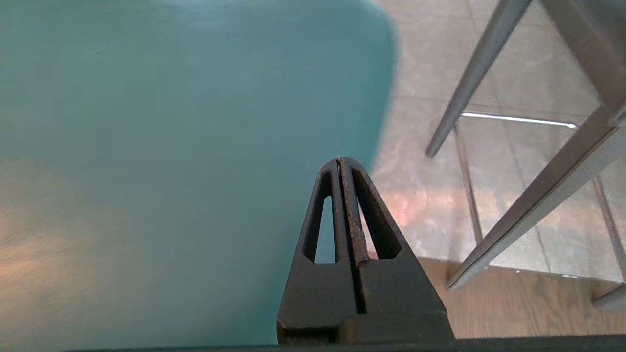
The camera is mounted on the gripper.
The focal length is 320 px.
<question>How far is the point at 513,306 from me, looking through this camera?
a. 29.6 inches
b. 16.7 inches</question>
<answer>a</answer>
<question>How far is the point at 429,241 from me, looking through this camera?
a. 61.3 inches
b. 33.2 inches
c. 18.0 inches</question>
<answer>b</answer>
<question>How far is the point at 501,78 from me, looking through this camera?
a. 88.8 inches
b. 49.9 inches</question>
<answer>b</answer>
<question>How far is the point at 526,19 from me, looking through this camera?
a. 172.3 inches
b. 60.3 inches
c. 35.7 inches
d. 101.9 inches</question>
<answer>b</answer>
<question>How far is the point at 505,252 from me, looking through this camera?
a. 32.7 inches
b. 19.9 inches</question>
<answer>a</answer>
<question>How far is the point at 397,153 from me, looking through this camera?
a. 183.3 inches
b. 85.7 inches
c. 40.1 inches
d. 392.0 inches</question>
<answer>c</answer>
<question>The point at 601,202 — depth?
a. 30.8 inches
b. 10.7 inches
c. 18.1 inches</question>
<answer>a</answer>
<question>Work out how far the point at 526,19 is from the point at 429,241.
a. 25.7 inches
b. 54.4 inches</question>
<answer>b</answer>
